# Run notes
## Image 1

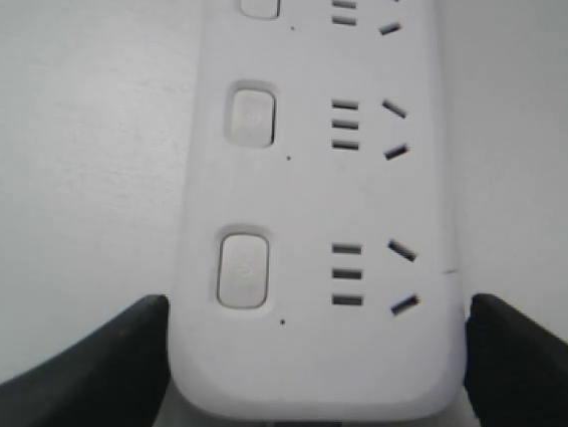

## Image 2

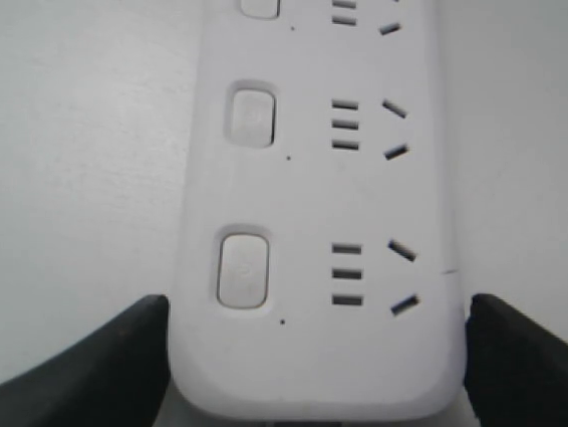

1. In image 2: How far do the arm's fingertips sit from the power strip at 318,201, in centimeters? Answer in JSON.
{"estimate_cm": 3.7}
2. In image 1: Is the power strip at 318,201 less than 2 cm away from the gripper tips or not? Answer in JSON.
{"estimate": false}
